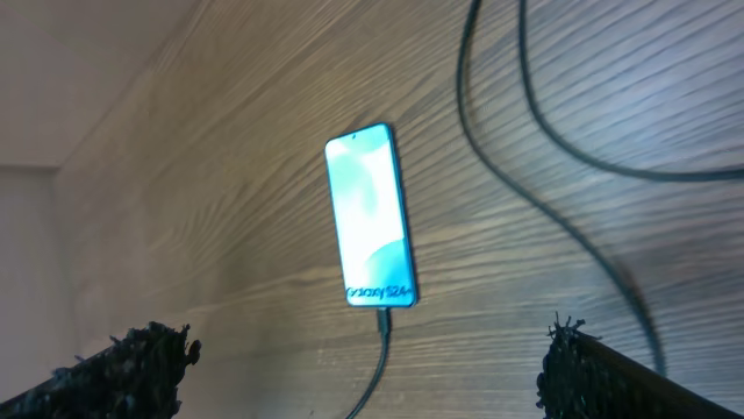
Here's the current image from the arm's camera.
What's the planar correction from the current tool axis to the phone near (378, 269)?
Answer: 0.7 cm right and 11.6 cm down.
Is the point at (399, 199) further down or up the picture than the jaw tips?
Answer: Up.
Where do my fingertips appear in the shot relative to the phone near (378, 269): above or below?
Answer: Below.
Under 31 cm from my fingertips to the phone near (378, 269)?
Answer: Yes.
